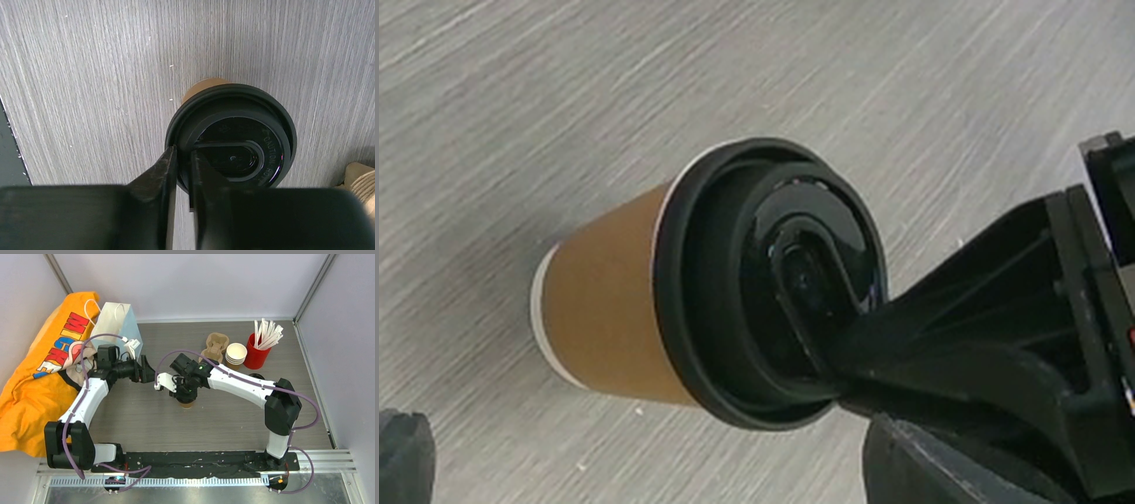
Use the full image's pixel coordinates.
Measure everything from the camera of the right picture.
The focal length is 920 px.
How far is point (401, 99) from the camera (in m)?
0.310
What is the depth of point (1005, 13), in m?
0.584
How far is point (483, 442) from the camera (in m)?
0.318
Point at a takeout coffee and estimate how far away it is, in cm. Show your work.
Position in the image: (611, 311)
Edge pixels: (588, 387), (869, 220)
Apparent span = √((869 - 588)² + (387 - 220)²) = 327 px
Real span ≈ 10.9 cm
Depth = focal length · real span / apparent span = 920 · 10.9 / 327 = 30.7 cm
